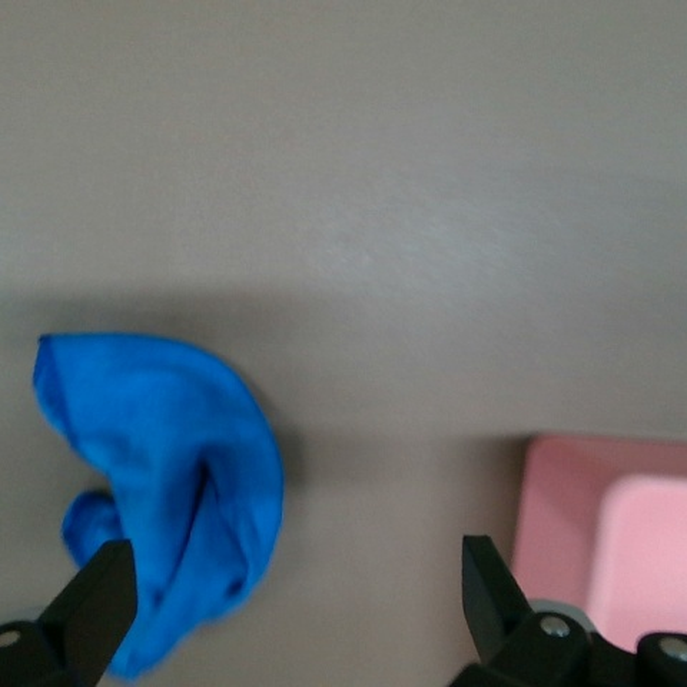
### To head to the pink bin located at [664, 537], should the blue cloth located at [149, 408] move down or up in the image?
Down

### To reach the blue cloth located at [149, 408], does the pink bin located at [664, 537] need to go left or right, judging by the image?
Left

